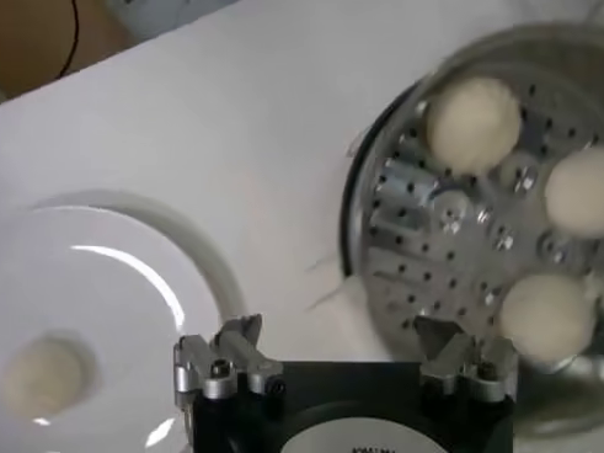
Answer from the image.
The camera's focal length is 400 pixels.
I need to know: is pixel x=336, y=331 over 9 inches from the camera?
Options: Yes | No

Yes

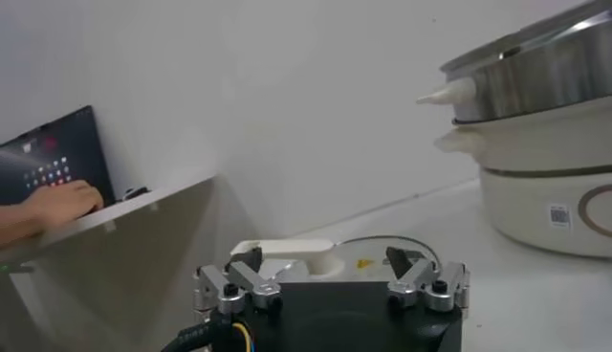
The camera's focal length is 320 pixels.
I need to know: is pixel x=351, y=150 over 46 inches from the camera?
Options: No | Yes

No

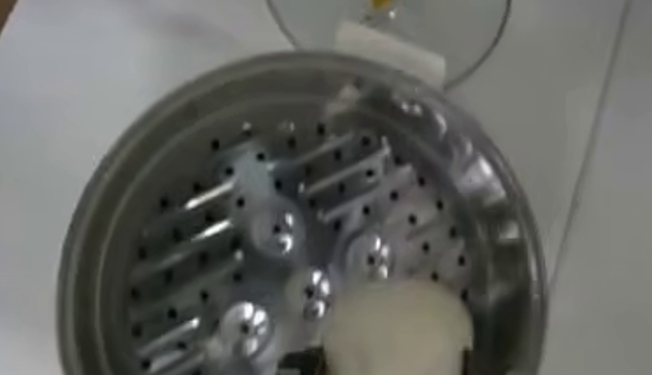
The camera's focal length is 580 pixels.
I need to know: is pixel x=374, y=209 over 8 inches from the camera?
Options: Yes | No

Yes

